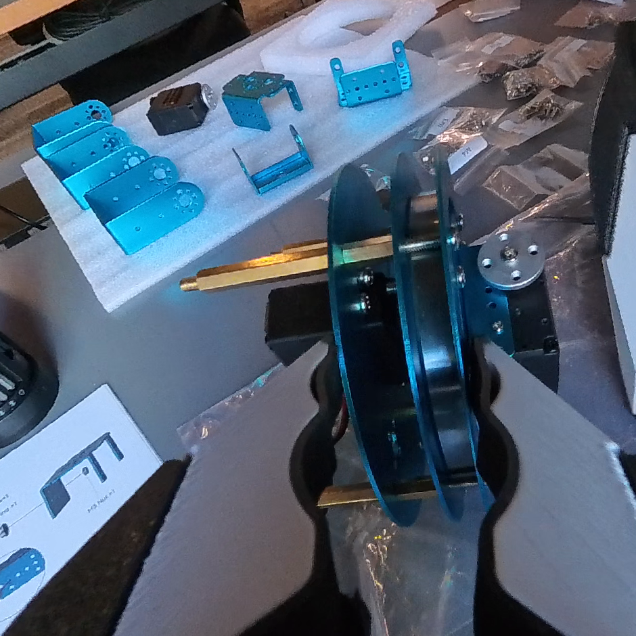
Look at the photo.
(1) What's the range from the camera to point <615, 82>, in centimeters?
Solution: 17.9cm.
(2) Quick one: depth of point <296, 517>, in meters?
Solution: 0.079m.
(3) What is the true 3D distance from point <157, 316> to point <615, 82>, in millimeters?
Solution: 271mm.
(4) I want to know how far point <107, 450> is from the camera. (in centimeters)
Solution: 28.8cm.
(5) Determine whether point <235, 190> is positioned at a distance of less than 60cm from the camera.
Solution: Yes.
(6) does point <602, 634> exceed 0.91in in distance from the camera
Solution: Yes.
